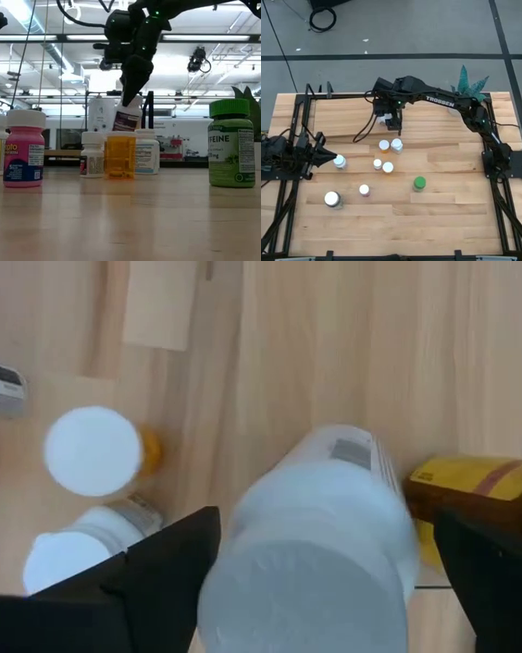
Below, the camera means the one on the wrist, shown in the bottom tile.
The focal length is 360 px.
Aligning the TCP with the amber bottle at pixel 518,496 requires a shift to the right.
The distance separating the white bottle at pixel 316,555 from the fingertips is 4.2 cm.
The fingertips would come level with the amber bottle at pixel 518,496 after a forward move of 2.7 cm.
